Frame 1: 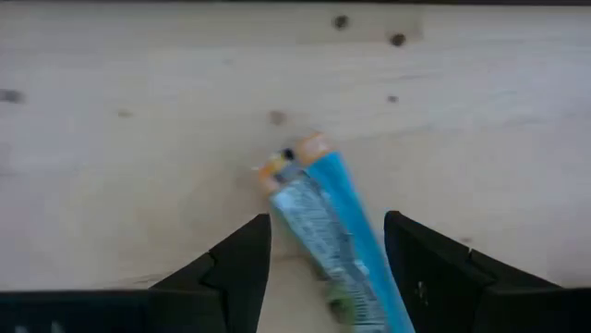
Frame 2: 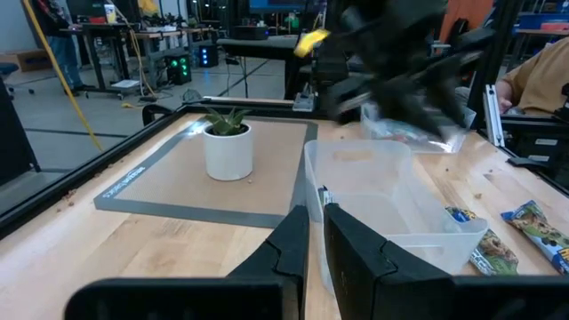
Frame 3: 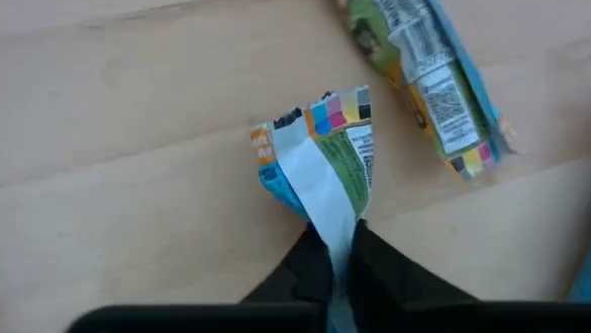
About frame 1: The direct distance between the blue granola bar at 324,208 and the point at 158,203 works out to 7.0 centimetres.
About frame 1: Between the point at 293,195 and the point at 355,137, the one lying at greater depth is the point at 355,137.
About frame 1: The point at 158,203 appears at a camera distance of 12.6 centimetres.
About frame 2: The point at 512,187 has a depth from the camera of 45.3 centimetres.
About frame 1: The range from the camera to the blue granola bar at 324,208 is 12.5 centimetres.
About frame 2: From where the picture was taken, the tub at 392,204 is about 40.2 centimetres away.
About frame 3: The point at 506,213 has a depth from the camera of 13.2 centimetres.
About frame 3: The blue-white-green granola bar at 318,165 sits 9.2 centimetres from the camera.
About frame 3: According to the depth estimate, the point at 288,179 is 9.2 centimetres from the camera.
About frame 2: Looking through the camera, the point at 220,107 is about 78.5 centimetres away.
